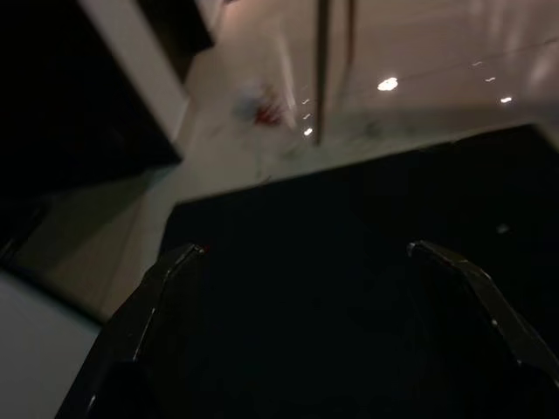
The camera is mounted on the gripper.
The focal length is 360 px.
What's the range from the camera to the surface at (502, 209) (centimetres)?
90 centimetres
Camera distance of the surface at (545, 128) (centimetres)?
102 centimetres
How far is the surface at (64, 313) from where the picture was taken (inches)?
36 inches
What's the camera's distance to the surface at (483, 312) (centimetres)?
8 centimetres
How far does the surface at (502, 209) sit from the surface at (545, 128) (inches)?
13 inches
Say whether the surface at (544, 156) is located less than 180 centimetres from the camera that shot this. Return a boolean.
True
